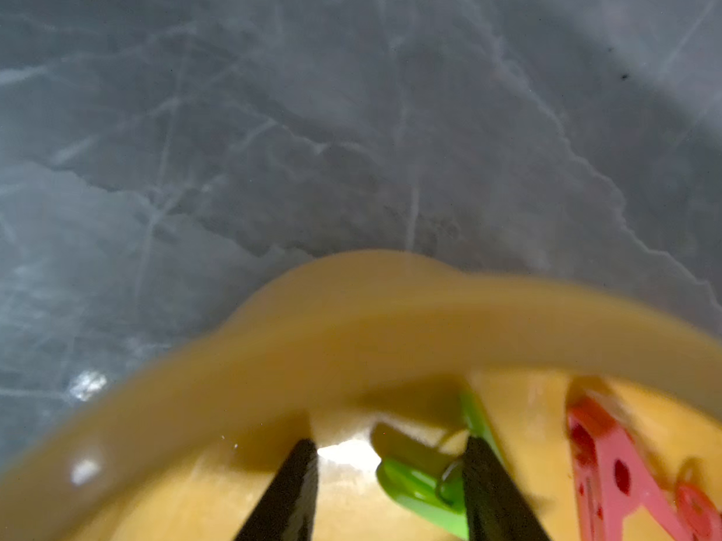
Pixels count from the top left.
> To close the horizontal gap between the red clothespin near (615, 484) and the gripper by moving only the red clothespin near (615, 484), should it be shifted right or left?
left
> Would turning the camera left swing it away from or toward the red clothespin near (615, 484)?
away from
